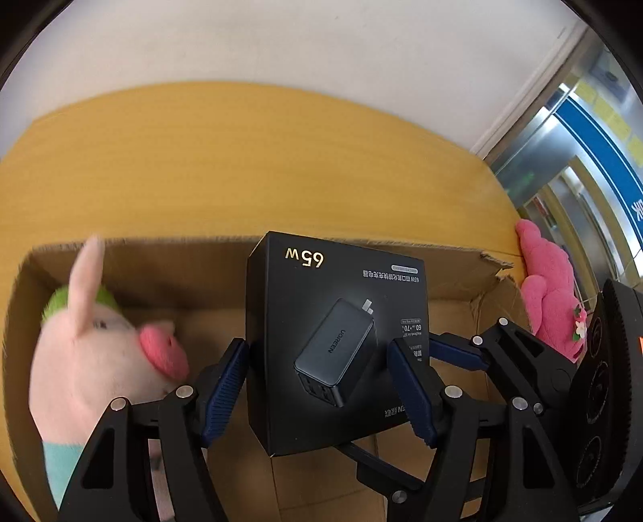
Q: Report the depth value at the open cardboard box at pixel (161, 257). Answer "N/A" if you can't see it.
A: About 13 centimeters
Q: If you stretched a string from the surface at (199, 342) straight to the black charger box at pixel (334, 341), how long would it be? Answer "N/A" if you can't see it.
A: About 12 centimeters
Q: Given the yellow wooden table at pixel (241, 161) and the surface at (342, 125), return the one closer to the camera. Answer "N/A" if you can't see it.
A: The yellow wooden table at pixel (241, 161)
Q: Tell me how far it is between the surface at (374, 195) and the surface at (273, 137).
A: About 17 centimeters
